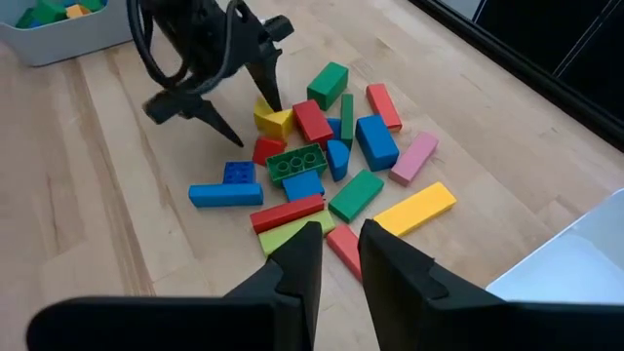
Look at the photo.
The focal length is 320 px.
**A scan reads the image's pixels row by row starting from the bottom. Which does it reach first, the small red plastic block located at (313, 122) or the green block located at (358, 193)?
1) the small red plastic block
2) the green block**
2) the green block

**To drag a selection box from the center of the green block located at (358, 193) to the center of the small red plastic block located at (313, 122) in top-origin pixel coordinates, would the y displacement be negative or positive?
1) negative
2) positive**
1) negative

